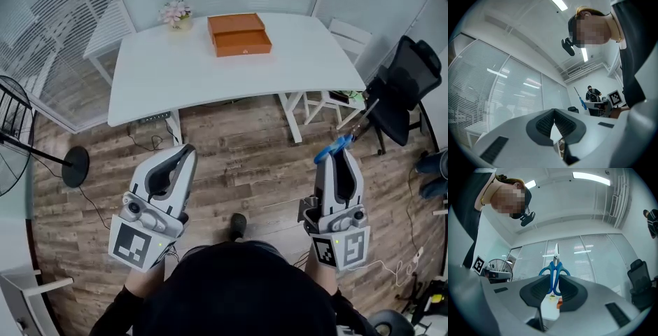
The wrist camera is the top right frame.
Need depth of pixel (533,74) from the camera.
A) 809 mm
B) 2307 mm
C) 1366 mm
C)
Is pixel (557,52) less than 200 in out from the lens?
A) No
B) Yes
B)
